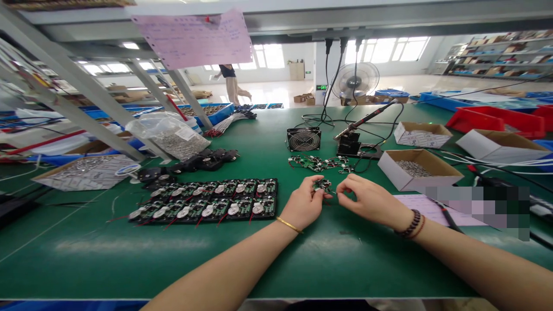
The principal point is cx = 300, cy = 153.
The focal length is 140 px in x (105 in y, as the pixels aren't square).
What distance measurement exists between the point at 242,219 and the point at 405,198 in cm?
39.9

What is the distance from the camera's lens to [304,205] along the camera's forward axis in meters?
0.252

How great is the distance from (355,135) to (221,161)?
19.69 inches

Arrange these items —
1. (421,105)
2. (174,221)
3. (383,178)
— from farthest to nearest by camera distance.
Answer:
(421,105) → (383,178) → (174,221)

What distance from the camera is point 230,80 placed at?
9.982ft

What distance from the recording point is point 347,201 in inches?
10.26

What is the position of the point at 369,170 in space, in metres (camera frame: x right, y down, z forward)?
(0.216, 0.072, 0.436)

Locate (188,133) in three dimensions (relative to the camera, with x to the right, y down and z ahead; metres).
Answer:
(-0.418, -0.095, 0.517)

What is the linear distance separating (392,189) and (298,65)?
8.712 metres

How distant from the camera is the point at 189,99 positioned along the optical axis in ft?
2.081

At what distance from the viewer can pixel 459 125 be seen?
64.1 cm

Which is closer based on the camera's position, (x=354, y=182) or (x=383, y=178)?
(x=354, y=182)

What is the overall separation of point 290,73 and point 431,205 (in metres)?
9.096

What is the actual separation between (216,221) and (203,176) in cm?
22.4

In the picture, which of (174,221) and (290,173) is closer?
(174,221)

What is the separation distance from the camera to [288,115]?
3691mm

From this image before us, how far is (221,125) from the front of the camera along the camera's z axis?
75.7 centimetres

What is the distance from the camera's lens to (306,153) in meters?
0.562

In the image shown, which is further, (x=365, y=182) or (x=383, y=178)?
(x=383, y=178)

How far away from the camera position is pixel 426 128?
57.5 centimetres

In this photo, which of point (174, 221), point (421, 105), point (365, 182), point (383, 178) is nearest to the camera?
point (365, 182)

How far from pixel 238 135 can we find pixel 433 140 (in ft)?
2.950

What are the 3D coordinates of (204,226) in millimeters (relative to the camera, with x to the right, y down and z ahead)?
(-210, 215, 304)
